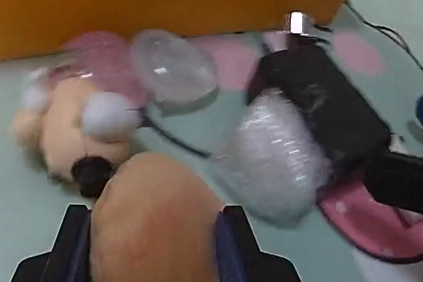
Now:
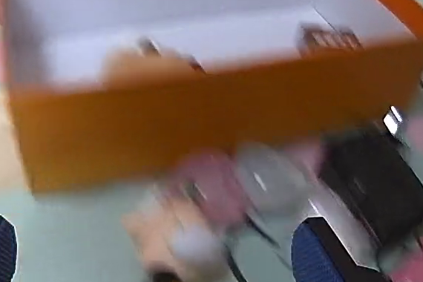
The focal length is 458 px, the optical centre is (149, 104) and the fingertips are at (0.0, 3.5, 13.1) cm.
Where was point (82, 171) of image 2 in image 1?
out of view
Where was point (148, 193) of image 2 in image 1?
[29, 77]
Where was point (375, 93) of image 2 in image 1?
out of view
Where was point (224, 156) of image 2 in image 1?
[121, 41]
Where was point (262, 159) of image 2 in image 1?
[164, 47]
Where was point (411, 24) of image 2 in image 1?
out of view
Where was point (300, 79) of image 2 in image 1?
out of view
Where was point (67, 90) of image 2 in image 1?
out of view
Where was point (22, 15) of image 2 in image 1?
out of view
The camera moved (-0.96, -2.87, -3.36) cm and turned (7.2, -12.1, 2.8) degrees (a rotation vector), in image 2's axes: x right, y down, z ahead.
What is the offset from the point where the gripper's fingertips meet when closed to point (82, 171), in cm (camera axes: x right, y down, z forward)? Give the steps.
Match in image 1: out of view, so can't triangulate
Depth by eye ≈ 20.5 cm
Right of the camera = (x - centre x) * depth / focal length = (82 - 149) * 20.5 / 458 = -3.0 cm
Down from the camera = (y - centre y) * depth / focal length = (171 - 104) * 20.5 / 458 = 3.0 cm
Offset = (right, down, depth) - fingertips = (-3.0, 3.0, 20.5) - (0.0, 3.5, 13.1) = (-3.0, -0.5, 7.4) cm
Between the fingers? no
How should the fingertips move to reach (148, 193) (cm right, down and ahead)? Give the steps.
Match in image 1: (29, 77)
Lens distortion: small
Corrected for the turn = (29, 77) rotated by (-7.2, 12.1, -2.8) degrees = (129, 138)
Disparity in y = 138 - 193 = -55 px
Pixels from centre = 138 - 104 = 34 px
Depth = (focal length * move down - pixels from centre * move ahead) / disparity = (458 * (-2.87) - 34 * (-3.36)) / (-55) = (-1314.46 - (-114.24)) / (-55) = -1200.22 / (-55) = 21.8 cm
Right of the camera = (x - centre x) * depth / focal length = (148 - 149) * 21.8 / 458 = 0.0 cm
Down from the camera = (y - centre y) * depth / focal length = (193 - 104) * 21.8 / 458 = 4.2 cm
Offset = (right, down, depth) - fingertips = (0.0, 4.2, 21.8) - (0.0, 3.5, 13.1) = (0.0, 0.7, 8.7) cm
Between the fingers? no
